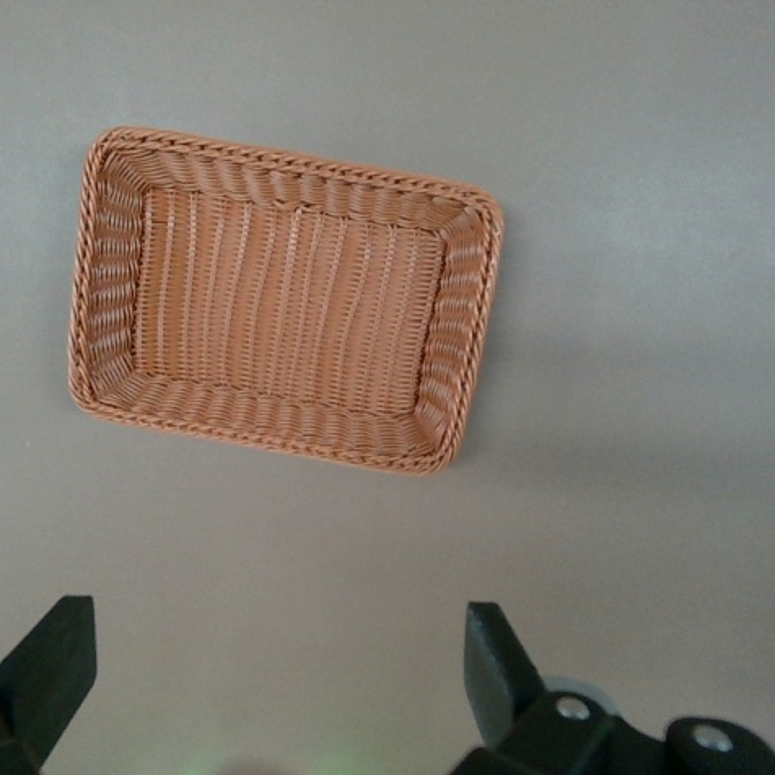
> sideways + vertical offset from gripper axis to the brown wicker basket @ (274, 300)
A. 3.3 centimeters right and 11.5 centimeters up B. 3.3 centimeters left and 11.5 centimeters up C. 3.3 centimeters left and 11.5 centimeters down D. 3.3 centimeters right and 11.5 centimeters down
B.
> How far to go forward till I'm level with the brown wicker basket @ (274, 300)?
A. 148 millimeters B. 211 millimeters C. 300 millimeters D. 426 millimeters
D.
